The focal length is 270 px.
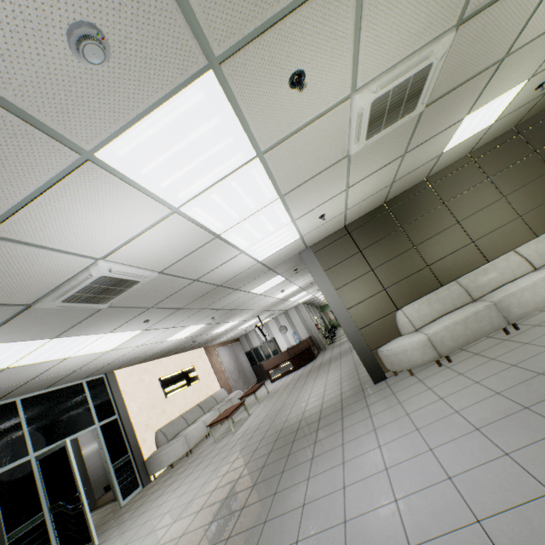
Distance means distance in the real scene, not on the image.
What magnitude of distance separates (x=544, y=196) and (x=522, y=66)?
313 cm

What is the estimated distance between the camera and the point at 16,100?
1359 mm

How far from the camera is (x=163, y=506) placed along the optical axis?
526 cm

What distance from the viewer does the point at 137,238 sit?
2867 millimetres

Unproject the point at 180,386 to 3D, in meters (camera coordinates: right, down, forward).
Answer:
(-3.66, 4.50, 10.78)

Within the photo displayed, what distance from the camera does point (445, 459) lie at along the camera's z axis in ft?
8.41

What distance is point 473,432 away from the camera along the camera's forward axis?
2723 millimetres

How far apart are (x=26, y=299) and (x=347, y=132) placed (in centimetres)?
388

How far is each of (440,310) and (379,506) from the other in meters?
4.03

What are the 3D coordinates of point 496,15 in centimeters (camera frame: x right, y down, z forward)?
(204, -233, 247)

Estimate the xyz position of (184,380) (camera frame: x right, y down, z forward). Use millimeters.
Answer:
(-3624, 4429, 11203)

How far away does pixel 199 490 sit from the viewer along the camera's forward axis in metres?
5.08

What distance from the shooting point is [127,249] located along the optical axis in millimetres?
2959

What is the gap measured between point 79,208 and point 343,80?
2.39 m

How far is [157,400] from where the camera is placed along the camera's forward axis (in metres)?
9.44

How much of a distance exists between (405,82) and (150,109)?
2.36 metres

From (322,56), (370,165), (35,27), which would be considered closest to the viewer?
(35,27)

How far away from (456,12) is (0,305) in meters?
4.96

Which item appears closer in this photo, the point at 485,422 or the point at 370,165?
the point at 485,422

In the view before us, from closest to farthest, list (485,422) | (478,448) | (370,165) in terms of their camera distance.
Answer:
1. (478,448)
2. (485,422)
3. (370,165)

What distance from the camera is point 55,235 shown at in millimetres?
2283

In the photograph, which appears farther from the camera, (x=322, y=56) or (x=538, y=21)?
(x=538, y=21)

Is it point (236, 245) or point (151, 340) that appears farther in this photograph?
point (151, 340)
